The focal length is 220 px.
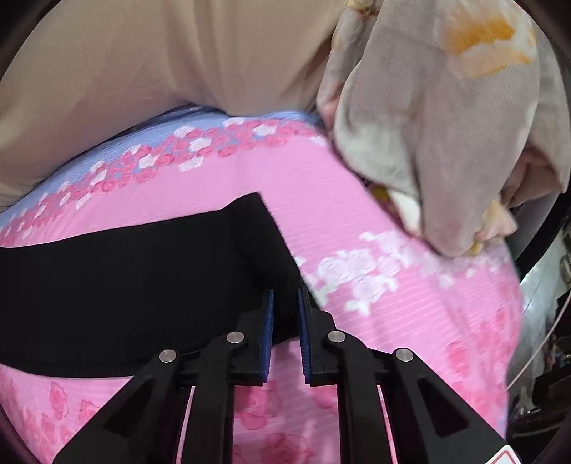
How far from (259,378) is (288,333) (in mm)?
74

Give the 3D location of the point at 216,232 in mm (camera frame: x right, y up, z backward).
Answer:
(-60, 6, -180)

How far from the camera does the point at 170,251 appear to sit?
0.164m

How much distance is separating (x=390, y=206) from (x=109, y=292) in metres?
0.314

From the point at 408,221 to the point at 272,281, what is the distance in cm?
18.8

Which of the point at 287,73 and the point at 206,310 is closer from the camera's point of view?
the point at 206,310

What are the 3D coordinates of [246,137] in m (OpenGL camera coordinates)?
(-0.061, 0.157, -0.308)

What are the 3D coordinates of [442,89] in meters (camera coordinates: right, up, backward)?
(0.167, 0.162, -0.150)

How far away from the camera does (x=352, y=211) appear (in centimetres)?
21.6

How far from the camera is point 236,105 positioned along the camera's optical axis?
1.085 feet

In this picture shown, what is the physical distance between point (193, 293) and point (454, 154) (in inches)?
10.89

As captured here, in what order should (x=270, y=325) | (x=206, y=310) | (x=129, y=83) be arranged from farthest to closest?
(x=129, y=83), (x=206, y=310), (x=270, y=325)

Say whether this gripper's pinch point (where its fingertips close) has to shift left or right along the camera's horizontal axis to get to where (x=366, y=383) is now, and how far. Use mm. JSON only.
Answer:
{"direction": "right", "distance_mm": 23}

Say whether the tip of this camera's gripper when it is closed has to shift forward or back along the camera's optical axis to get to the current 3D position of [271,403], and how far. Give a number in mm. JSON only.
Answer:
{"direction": "back", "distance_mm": 20}

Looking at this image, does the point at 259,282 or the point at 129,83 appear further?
the point at 129,83

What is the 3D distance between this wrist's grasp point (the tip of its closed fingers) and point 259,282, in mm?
30

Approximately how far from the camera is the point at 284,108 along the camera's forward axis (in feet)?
1.173

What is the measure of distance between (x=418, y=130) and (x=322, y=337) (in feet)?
0.860

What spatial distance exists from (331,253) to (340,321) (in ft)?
0.194

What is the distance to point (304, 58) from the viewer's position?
276 millimetres

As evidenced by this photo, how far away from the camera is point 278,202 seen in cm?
22.0

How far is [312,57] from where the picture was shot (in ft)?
0.903

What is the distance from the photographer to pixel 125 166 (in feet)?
0.891

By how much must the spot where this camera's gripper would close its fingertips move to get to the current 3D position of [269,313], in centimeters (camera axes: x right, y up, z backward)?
(-0.9, 0.3, 3.3)

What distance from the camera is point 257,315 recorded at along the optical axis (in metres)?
0.092

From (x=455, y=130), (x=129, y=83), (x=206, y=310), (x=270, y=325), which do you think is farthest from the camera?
(x=129, y=83)

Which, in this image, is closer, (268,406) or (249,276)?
(268,406)
